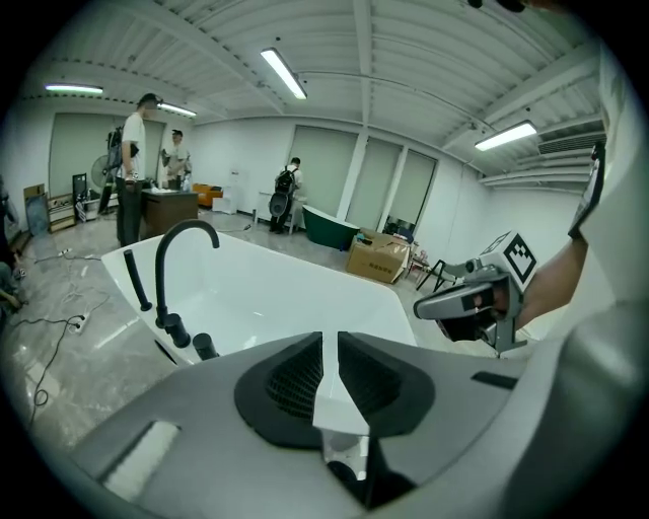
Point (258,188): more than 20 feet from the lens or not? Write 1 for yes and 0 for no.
0

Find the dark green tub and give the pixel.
(330,225)

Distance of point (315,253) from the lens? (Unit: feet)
~8.7 feet

